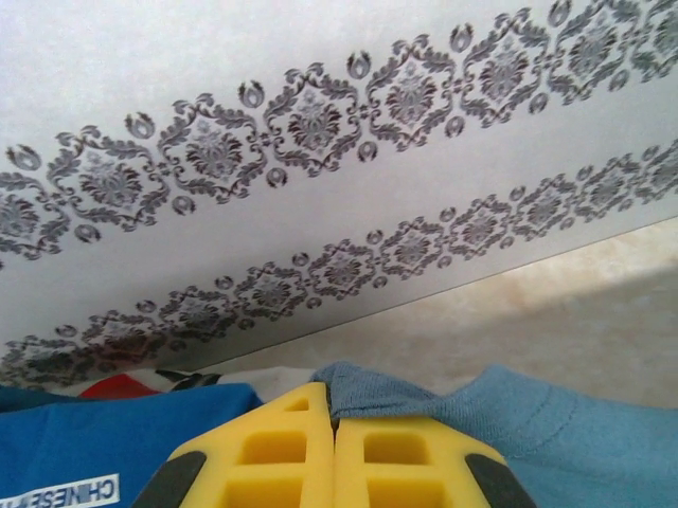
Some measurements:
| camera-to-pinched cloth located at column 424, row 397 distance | 83 mm |
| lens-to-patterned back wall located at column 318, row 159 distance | 258 mm |
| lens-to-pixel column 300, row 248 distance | 308 mm |
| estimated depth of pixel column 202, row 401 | 188 mm |
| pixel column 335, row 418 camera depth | 76 mm |
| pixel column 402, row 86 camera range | 239 mm |
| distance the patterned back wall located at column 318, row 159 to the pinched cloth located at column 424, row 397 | 198 mm |
